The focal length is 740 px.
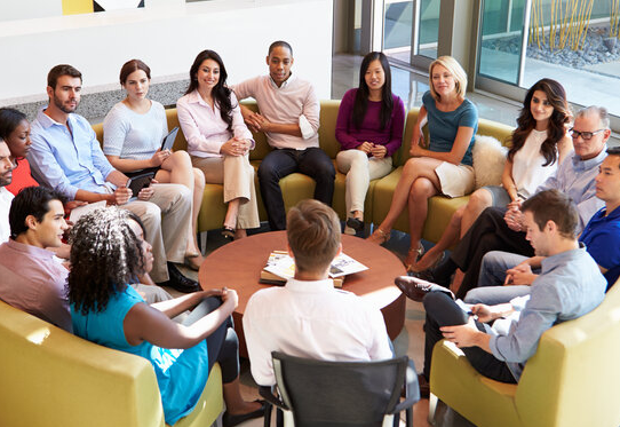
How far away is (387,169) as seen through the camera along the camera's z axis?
4.87m

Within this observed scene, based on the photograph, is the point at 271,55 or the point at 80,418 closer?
the point at 80,418

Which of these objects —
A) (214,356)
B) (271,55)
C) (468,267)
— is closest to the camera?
(214,356)

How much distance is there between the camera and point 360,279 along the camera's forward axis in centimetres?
364

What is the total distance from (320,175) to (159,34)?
7.70 ft

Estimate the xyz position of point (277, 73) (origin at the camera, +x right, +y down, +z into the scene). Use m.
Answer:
(-0.21, -0.92, 4.88)

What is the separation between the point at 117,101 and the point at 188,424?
3622 millimetres

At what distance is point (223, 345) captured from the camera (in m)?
2.92

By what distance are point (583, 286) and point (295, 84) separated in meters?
2.81

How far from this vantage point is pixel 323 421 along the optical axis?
232 centimetres

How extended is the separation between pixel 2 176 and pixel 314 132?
218 cm

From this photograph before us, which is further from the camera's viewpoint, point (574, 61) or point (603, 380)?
point (574, 61)

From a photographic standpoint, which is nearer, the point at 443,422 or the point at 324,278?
the point at 324,278

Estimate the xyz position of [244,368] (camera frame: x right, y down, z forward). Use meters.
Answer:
(-0.31, 0.74, 3.55)

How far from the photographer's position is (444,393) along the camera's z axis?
306 cm

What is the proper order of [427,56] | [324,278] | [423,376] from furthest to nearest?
[427,56] > [423,376] > [324,278]

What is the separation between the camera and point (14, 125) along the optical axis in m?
3.66

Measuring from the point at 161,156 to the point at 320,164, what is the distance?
999 mm

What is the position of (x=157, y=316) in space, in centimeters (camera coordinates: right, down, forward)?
(-51, 34, 247)

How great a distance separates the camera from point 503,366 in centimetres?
282

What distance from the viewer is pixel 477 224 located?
12.9 ft

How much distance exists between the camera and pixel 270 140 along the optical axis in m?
5.01

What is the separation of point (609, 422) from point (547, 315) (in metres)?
0.68
